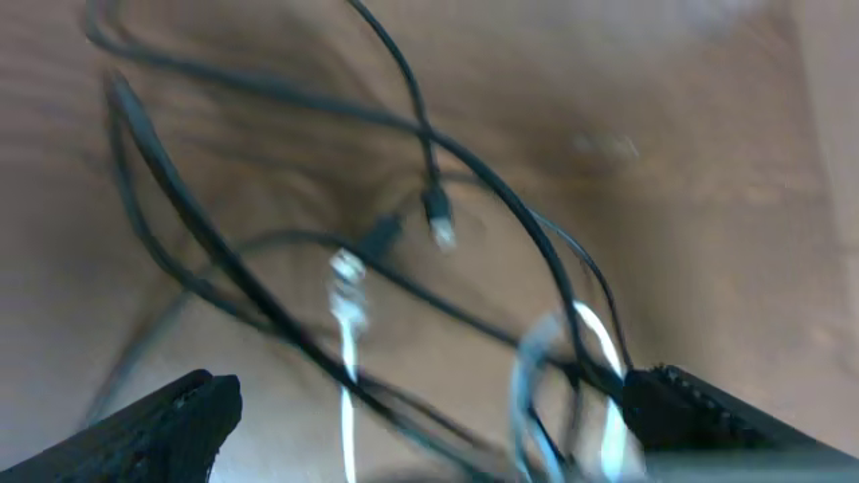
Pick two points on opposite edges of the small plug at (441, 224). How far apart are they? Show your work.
Real span ≈ 4.1 cm
Edges: (432, 186), (448, 251)
Span in the image = √((448 − 432)² + (251 − 186)²) = 67 px
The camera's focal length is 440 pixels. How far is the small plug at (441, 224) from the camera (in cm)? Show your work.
Depth = focal length × real span ÷ span in the image = 440 × 4.1 ÷ 67 = 26.9 cm
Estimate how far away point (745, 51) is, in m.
0.550
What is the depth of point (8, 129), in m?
0.168
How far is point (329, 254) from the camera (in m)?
0.228
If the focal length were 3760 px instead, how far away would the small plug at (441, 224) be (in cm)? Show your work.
Depth = focal length × real span ÷ span in the image = 3760 × 4.1 ÷ 67 = 230.1 cm
